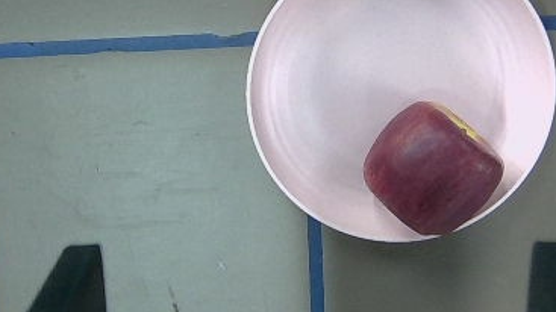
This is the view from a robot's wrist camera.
[request] Is my end effector aligned on the plate at pixel x=397, y=23 inside 3.2 cm? Return a boolean.
[reply] False
[request] How far ahead, along the approach direction, is the plate at pixel x=397, y=23 from the gripper fingers?
[reply] Around 31.5 cm to go.
[request] Still short of the apple at pixel x=431, y=170 after the jaws advance 35 cm straight ahead? Return a boolean.
[reply] False
[request] Find the left/right offset of the apple at pixel x=431, y=170 relative to the tips of the gripper.
[reply] Close to 7.8 cm to the right.
